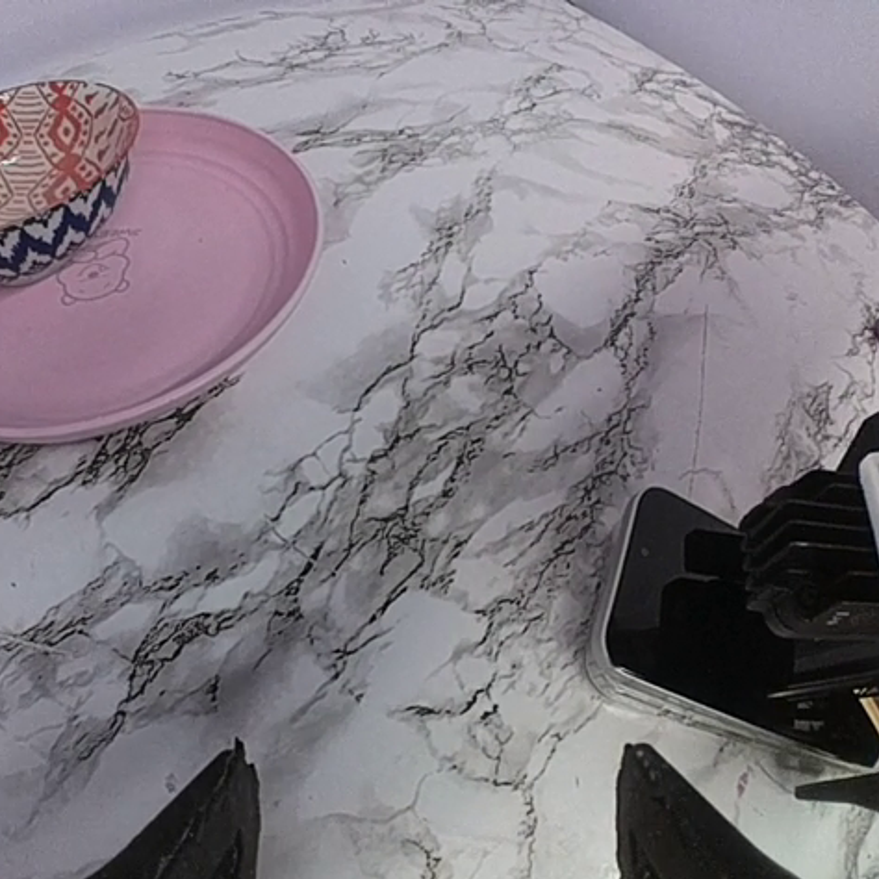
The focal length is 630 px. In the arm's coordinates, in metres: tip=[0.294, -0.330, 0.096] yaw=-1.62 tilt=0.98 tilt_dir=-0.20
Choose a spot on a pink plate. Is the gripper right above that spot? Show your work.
Pink plate: at (199, 267)
Where the gripper would land: (372, 788)
Gap right in the picture ≈ -0.083 m
Gap up in the picture ≈ 0.193 m
Picture right, in the arm's axes = (cos(yaw), sin(yaw)) = (cos(-1.62), sin(-1.62)) = (-0.049, -0.999)
Picture up, in the arm's axes = (-sin(yaw), cos(yaw)) = (0.999, -0.049)
Move = gap right × picture right + gap up × picture up = -0.083 × (-0.049, -0.999) + 0.193 × (0.999, -0.049) = (0.197, 0.073) m
Goal = tip + move = (0.294, -0.330) + (0.197, 0.073) = (0.491, -0.257) m
Distance to move = √(0.197² + 0.073²) = 0.210 m
Lined up (within 0.02 m)? 0.210 ≥ 0.02, so no
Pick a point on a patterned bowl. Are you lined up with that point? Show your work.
Patterned bowl: at (0, 186)
Where the gripper would land: (372, 788)
Gap right in the picture ≈ -0.192 m
Gap up in the picture ≈ 0.225 m
Picture right, in the arm's axes = (cos(yaw), sin(yaw)) = (cos(-1.62), sin(-1.62)) = (-0.049, -0.999)
Picture up, in the arm's axes = (-sin(yaw), cos(yaw)) = (0.999, -0.049)
Move = gap right × picture right + gap up × picture up = -0.192 × (-0.049, -0.999) + 0.225 × (0.999, -0.049) = (0.234, 0.181) m
Goal = tip + move = (0.294, -0.330) + (0.234, 0.181) = (0.528, -0.149) m
Distance to move = √(0.234² + 0.181²) = 0.296 m
Lined up (within 0.02 m)? 0.296 ≥ 0.02, so no
